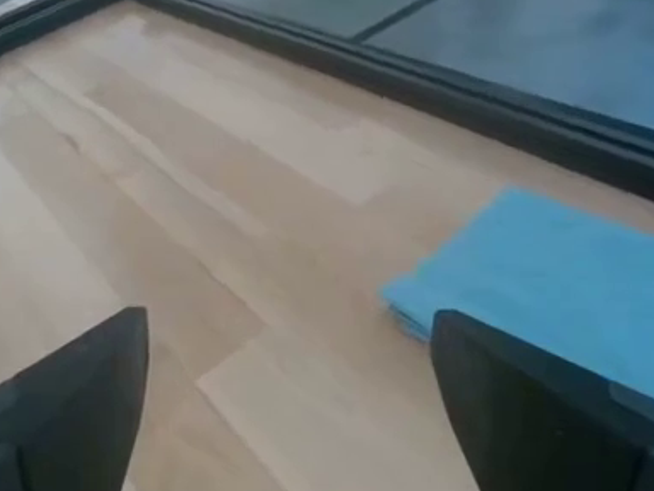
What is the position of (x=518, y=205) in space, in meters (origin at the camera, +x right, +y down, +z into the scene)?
(0.099, -0.021, 0.310)

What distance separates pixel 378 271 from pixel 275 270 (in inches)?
2.17

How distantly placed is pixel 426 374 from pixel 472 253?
0.07 metres

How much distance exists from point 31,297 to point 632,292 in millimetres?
306

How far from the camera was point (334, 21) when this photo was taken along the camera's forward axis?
8.474 ft

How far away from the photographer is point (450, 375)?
10.3cm

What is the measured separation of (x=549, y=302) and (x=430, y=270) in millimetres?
54

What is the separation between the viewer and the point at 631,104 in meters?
1.87

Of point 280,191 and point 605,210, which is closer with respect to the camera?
point 605,210

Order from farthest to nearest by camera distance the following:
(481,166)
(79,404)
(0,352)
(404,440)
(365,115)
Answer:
1. (365,115)
2. (481,166)
3. (0,352)
4. (404,440)
5. (79,404)

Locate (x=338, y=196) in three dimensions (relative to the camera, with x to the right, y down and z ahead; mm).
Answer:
(6, -29, 341)

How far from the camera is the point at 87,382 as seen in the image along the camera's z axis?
72 mm

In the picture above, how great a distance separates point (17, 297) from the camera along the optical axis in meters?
0.30

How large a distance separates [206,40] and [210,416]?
41.6 centimetres

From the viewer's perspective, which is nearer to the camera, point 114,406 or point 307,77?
point 114,406

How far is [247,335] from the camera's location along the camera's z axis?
27.1 cm

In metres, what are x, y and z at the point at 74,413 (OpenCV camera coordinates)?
(-0.033, 0.022, 0.068)

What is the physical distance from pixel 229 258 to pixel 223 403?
93mm

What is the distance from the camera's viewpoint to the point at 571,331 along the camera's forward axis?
0.815 ft

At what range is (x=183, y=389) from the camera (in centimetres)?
25.2

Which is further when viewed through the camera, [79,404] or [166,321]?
[166,321]

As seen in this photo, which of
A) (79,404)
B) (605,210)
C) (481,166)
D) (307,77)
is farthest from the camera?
(307,77)

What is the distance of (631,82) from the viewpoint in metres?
1.96
